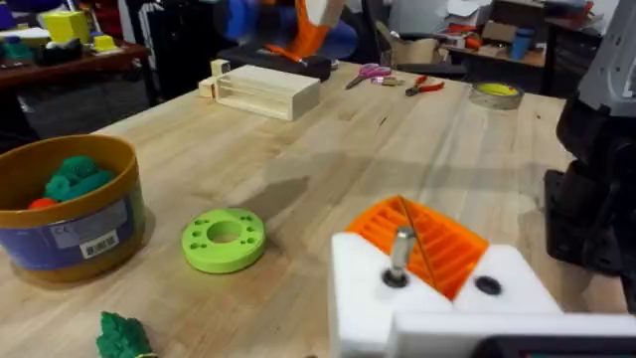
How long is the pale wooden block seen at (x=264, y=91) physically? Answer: 0.21 m
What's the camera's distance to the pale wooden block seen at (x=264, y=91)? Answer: 0.69 m
